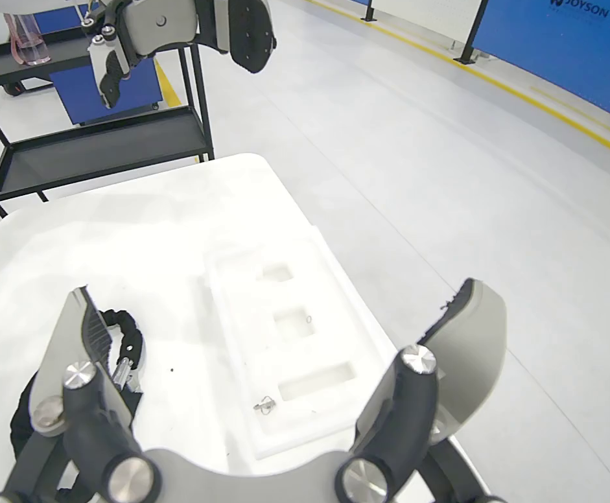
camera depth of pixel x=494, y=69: 285.4 centimetres
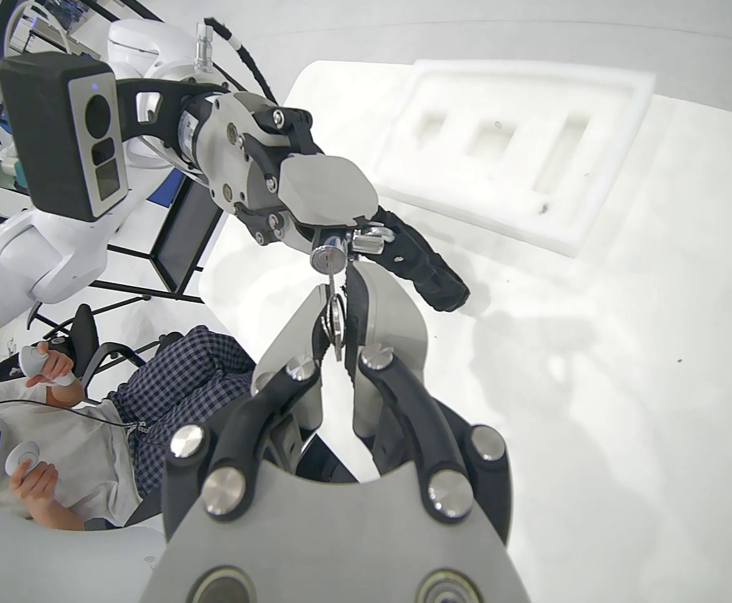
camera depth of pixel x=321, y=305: 11.4 centimetres
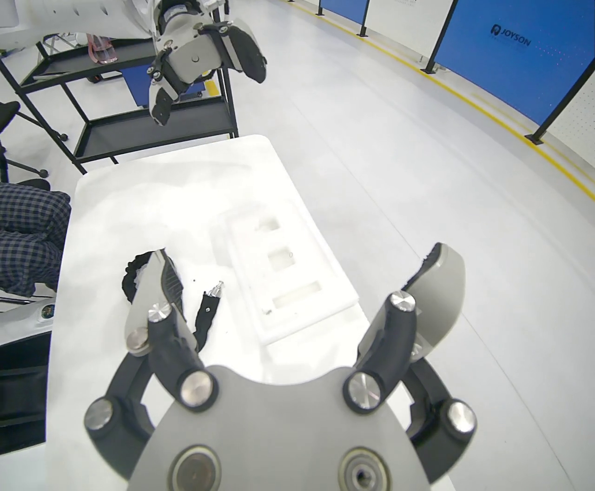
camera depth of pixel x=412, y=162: 161.4 centimetres
